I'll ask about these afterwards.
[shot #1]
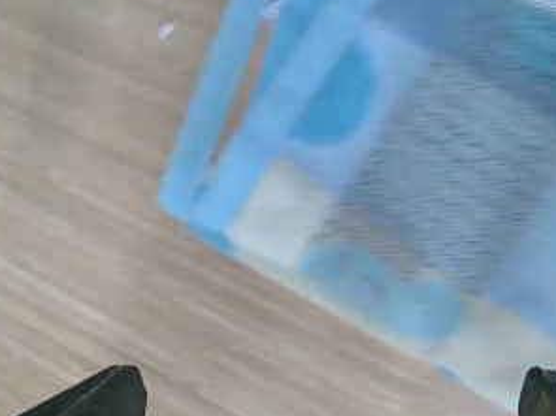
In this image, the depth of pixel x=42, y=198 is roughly 346 mm.
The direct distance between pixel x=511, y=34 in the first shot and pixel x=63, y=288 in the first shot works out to 222 mm.
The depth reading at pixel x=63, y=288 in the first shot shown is 344 mm.
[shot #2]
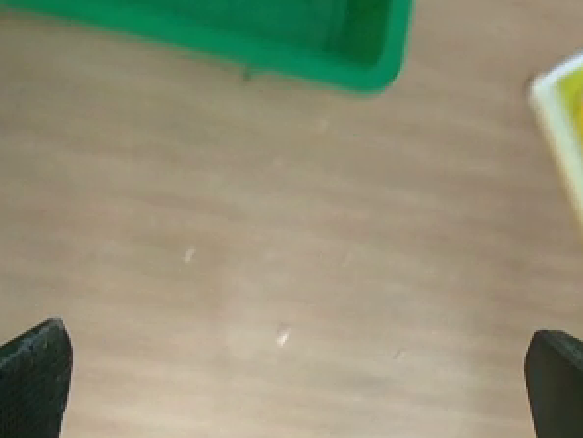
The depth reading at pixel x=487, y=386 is 420 mm.
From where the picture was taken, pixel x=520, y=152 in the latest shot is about 430 mm away.
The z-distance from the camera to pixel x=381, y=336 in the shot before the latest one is 272 mm.
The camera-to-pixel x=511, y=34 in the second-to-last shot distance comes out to 244 mm.
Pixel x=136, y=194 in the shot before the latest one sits 326 mm from the camera.
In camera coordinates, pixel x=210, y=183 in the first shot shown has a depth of 268 mm.
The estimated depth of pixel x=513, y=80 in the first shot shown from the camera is 243 mm.
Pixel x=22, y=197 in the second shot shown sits 371 mm from the camera.
